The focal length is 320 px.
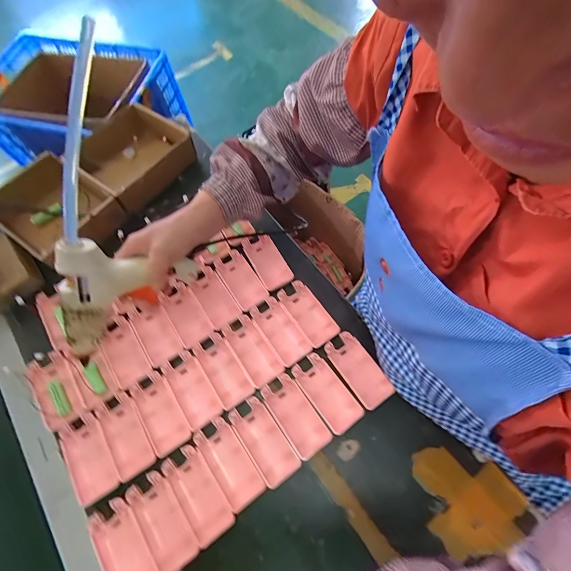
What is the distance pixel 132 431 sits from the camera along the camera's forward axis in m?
0.388

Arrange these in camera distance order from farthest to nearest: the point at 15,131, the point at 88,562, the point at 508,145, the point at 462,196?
the point at 15,131 → the point at 88,562 → the point at 462,196 → the point at 508,145

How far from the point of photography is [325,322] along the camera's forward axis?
437 millimetres

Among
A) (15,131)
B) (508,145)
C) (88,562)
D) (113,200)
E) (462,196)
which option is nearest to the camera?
(508,145)

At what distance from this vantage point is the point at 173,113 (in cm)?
147.2

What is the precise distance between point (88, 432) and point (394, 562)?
0.360 metres

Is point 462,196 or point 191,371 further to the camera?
point 191,371

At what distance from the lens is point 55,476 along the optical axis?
1.278 ft

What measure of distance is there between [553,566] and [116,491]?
1.308 feet

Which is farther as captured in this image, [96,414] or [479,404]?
[96,414]

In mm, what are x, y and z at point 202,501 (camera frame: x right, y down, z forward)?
(-93, 242, 360)

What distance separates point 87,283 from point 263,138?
0.261m

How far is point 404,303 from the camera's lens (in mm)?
260

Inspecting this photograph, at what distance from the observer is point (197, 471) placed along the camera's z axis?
371 mm

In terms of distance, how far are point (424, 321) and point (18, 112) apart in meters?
1.569

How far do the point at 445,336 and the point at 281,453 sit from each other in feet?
0.817

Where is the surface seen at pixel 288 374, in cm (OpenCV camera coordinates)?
(0.4, 11.3, 41.0)

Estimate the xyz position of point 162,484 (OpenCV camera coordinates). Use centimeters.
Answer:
(-13.9, 22.6, 36.5)

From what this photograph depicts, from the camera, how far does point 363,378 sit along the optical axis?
1.361 feet

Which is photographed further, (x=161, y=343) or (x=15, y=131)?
(x=15, y=131)

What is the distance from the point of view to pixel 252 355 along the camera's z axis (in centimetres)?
42.2

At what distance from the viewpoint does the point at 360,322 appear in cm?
44.2

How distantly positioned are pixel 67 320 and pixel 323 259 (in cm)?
66.8
